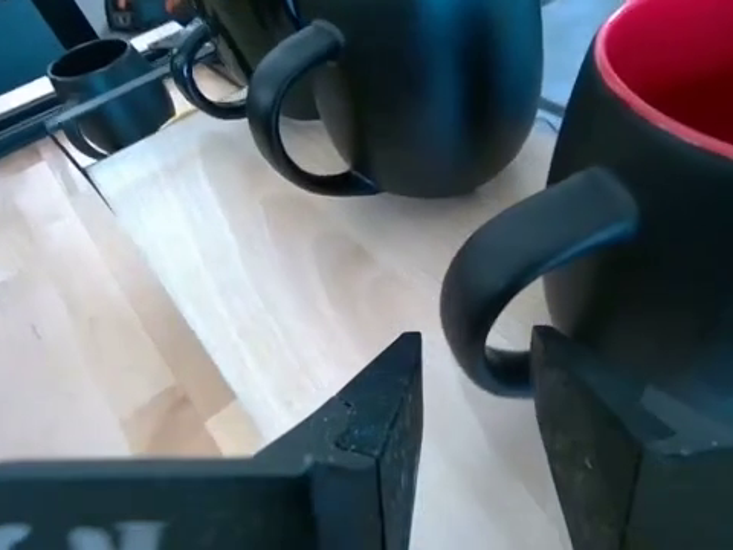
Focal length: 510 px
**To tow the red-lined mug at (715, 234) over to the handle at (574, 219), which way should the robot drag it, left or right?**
Left

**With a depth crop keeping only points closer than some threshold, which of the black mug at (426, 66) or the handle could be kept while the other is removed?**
The handle

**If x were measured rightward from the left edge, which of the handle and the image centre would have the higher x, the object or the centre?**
The object

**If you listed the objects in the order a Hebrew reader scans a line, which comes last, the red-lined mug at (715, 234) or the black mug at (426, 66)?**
The black mug

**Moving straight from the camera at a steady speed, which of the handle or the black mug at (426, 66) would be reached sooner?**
The handle

